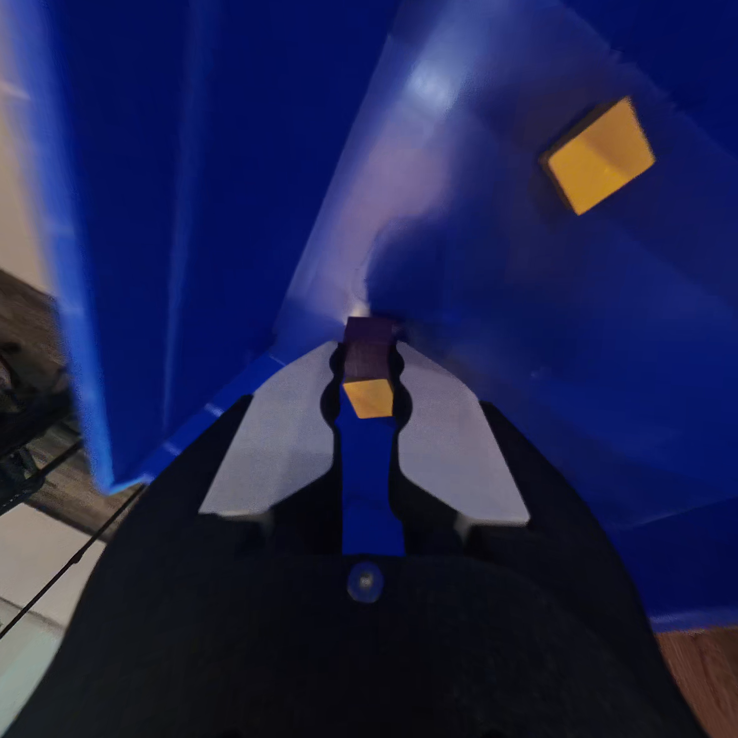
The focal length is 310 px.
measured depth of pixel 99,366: 3.1 in
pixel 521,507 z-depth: 2.6 in
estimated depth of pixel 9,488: 57.5 in
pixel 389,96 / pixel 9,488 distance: 89.5 in
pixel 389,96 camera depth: 4.3 in
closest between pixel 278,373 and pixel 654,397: Pixel 278,373
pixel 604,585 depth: 2.1 in
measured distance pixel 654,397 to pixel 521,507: 5.2 in
